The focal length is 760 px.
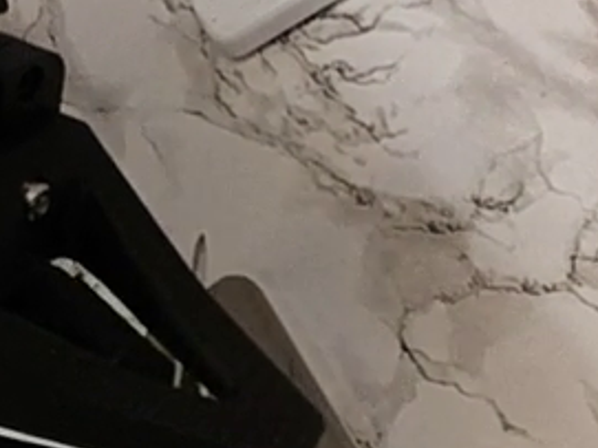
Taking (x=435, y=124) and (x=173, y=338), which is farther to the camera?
(x=435, y=124)

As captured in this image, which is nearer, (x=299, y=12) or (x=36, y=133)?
(x=36, y=133)

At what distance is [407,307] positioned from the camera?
0.259 meters

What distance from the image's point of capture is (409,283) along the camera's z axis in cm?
26.2

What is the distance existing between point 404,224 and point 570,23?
0.107 meters

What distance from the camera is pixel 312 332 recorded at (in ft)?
0.874

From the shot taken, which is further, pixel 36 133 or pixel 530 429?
pixel 530 429

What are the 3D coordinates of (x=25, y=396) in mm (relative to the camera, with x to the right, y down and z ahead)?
(-38, 24, 101)

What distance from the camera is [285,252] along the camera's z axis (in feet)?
0.929

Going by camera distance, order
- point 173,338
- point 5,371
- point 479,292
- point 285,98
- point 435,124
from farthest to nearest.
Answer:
point 285,98, point 435,124, point 479,292, point 173,338, point 5,371

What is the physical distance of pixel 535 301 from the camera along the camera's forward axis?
9.65 inches

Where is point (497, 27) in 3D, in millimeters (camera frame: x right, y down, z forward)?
(81, -79, 296)

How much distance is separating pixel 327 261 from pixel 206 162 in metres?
0.073

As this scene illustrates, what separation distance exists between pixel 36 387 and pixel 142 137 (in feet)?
0.793

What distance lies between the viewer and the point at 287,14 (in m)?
0.321

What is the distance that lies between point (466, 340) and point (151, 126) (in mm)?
169

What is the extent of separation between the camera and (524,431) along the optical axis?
0.749 feet

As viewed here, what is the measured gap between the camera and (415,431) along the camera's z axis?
24.0 cm

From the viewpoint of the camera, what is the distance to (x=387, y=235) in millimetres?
274

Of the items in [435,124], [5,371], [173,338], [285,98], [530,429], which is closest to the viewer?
[5,371]

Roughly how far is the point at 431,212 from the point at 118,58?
178 millimetres

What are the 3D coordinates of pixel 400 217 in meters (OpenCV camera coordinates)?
(0.037, -0.002, 0.274)

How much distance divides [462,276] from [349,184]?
0.058 m
